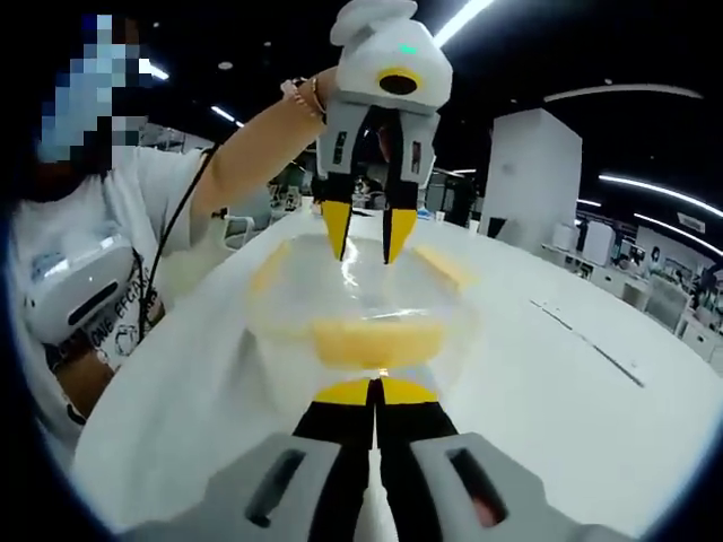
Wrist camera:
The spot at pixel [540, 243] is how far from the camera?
101.3 inches
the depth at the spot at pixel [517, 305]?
14.4 inches
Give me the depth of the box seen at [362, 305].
11.5 inches
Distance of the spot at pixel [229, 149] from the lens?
8.5 inches
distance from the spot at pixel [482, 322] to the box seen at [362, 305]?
6.4 inches
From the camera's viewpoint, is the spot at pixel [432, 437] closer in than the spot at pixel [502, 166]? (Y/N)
Y
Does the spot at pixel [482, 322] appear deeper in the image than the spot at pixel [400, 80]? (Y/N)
Y
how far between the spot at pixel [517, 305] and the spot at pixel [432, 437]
15.1 inches
